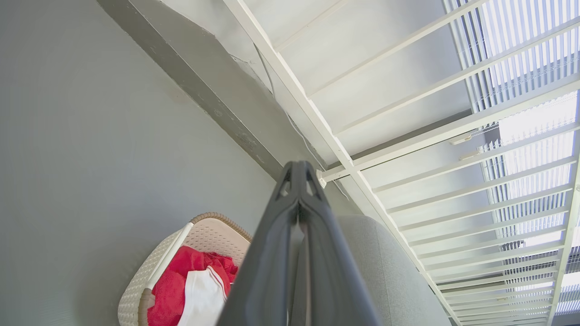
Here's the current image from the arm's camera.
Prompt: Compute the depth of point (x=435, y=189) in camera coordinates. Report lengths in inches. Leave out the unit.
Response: 42.7

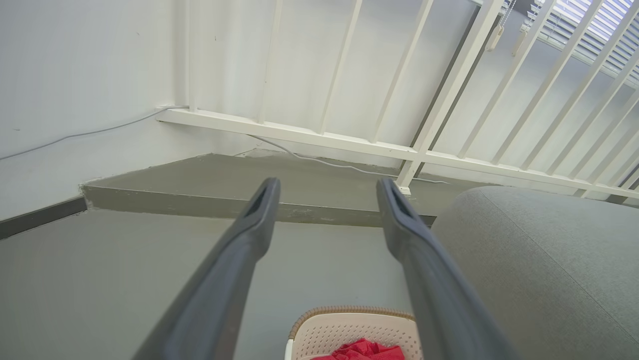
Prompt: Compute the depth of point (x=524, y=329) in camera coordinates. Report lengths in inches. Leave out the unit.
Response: 16.7

